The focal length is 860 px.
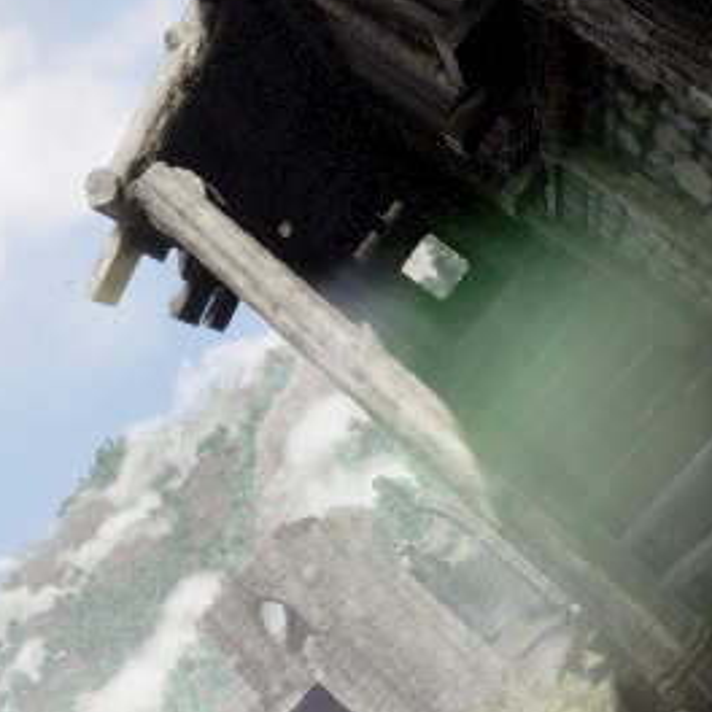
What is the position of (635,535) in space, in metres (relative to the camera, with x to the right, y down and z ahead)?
(2.14, 1.43, 7.46)

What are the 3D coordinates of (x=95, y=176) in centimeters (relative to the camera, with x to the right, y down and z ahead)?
(-216, -148, 681)

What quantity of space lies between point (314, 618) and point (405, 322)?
2862 centimetres

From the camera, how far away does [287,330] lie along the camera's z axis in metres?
6.47

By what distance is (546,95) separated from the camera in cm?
499

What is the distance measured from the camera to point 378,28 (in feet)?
20.6

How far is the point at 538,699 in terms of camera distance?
30036 mm

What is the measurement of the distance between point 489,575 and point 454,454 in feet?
158

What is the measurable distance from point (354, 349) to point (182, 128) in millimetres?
2443

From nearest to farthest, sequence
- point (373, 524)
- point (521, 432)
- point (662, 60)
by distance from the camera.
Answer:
point (662, 60), point (521, 432), point (373, 524)

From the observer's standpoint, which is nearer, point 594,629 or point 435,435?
point 435,435

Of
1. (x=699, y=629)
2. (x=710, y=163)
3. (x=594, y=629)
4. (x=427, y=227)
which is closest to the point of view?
(x=710, y=163)

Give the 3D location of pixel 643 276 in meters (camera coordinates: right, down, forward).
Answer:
(2.40, -0.70, 8.08)

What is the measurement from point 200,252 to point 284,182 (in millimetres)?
3167

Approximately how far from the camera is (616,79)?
4531mm

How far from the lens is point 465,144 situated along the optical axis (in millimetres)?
4750

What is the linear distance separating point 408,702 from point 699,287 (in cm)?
3158

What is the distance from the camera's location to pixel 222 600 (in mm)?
37921

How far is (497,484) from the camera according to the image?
19.5 feet

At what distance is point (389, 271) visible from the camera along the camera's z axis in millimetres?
13178

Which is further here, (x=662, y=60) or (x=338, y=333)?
(x=338, y=333)

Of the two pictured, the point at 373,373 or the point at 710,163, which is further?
the point at 373,373

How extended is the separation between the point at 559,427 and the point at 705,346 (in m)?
2.49
